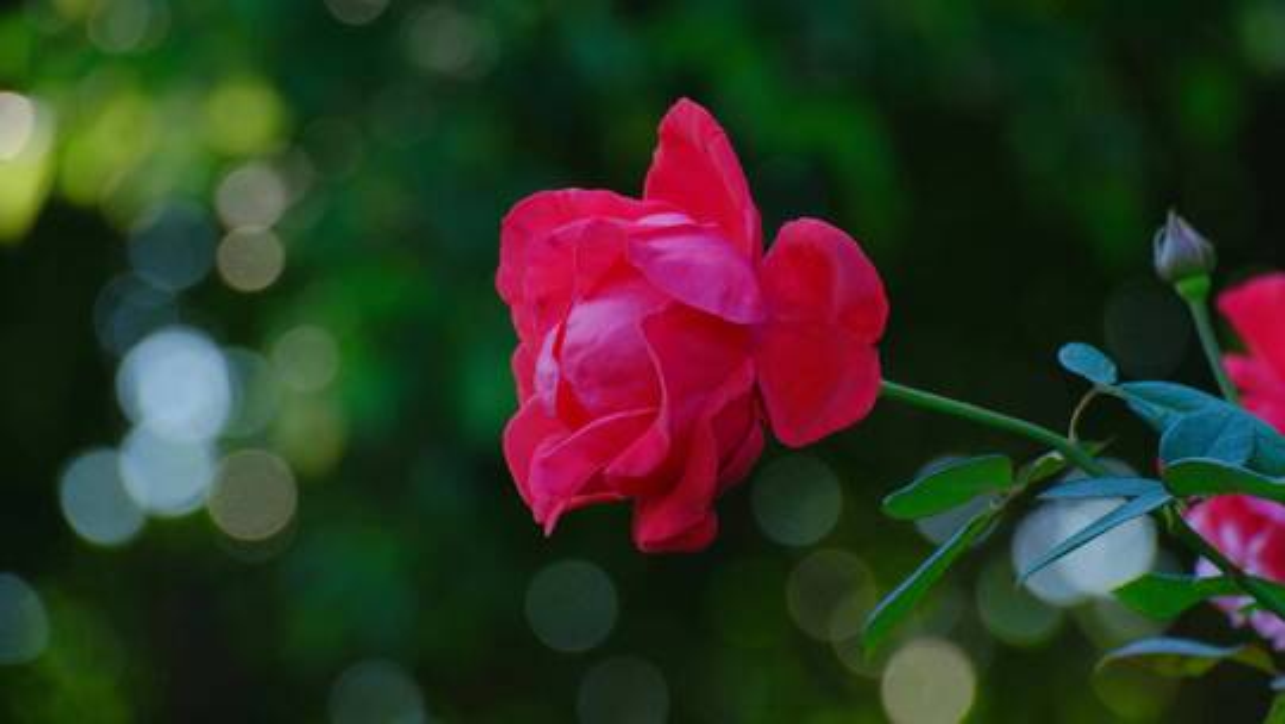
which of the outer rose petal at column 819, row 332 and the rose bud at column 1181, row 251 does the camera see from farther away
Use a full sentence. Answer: Of the outer rose petal at column 819, row 332 and the rose bud at column 1181, row 251, the one farther from the camera is the rose bud.
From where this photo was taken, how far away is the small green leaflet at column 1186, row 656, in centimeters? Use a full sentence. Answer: The range from the camera to the small green leaflet at column 1186, row 656 is 64.7 centimeters.
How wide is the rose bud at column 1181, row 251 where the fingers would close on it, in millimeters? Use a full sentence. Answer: To grasp the rose bud at column 1181, row 251, the gripper must open about 12 millimeters.
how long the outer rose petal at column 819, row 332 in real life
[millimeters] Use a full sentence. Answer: End to end, the outer rose petal at column 819, row 332 spans about 36 millimeters.
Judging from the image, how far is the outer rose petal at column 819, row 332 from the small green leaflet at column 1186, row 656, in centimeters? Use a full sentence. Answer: The outer rose petal at column 819, row 332 and the small green leaflet at column 1186, row 656 are 16.1 centimeters apart.
